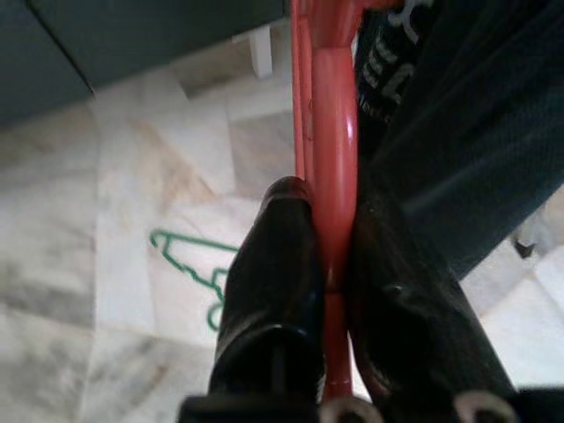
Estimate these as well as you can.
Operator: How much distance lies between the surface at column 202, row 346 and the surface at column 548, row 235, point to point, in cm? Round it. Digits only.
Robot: 75
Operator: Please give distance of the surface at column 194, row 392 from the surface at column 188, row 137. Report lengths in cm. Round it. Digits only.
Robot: 55
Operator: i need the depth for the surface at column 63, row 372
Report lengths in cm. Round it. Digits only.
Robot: 66
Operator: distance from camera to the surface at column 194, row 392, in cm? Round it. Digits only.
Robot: 64
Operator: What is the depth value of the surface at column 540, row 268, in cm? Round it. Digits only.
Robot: 73
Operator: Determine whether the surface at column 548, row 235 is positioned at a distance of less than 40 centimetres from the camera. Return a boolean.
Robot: False
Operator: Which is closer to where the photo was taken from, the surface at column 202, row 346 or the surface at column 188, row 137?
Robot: surface at column 202, row 346
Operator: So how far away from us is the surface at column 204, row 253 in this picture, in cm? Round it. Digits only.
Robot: 75
